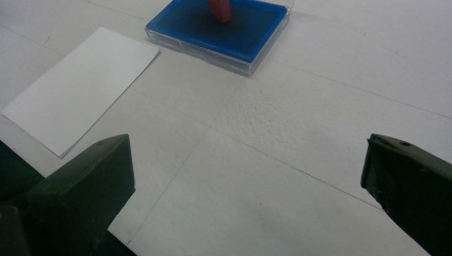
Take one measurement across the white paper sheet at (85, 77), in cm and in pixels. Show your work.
Physical size ≈ 14.2 cm
Edge pixels: (31, 135), (124, 37)
Size in the image = √((124 - 31)² + (135 - 37)²) = 135 px
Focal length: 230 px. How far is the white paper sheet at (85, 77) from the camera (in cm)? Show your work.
Distance from the camera = focal length × physical size / size in the image = 230 × 14.2 / 135 = 24.2 cm
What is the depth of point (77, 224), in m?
0.060
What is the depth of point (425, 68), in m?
0.204
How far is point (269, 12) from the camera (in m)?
0.242
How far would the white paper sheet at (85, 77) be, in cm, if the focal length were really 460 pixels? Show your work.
Distance from the camera = focal length × physical size / size in the image = 460 × 14.2 / 135 = 48.4 cm
